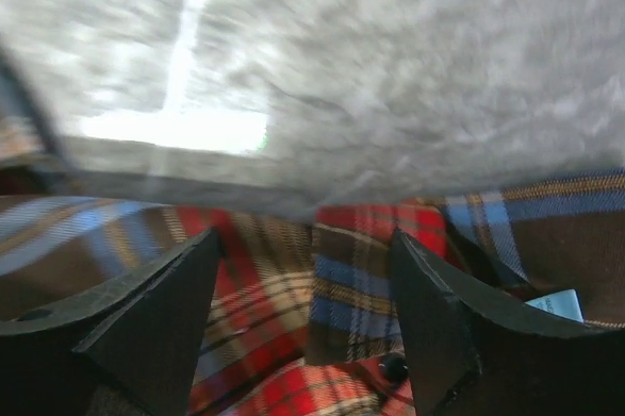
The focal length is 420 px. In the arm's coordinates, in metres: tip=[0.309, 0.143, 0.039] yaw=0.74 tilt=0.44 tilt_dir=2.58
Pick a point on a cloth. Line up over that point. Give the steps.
Cloth: at (502, 233)
Going straight down, the gripper lands at: (314, 202)
Error right in the picture ≈ 0.075 m
Error up in the picture ≈ -0.005 m
Picture right, in the arm's axes = (cos(yaw), sin(yaw)) = (cos(0.74), sin(0.74)) = (0.738, 0.674)
Picture up, in the arm's axes = (-sin(yaw), cos(yaw)) = (-0.674, 0.738)
Move = error right × picture right + error up × picture up = 0.075 × (0.738, 0.674) + (-0.005) × (-0.674, 0.738) = (0.059, 0.047) m
Target = tip + move = (0.309, 0.143) + (0.059, 0.047) = (0.368, 0.190) m
Length of the move = √(0.059² + 0.047²) = 0.075 m
Lined up before moving (within 0.02 m)? 0.075 ≥ 0.02, so no
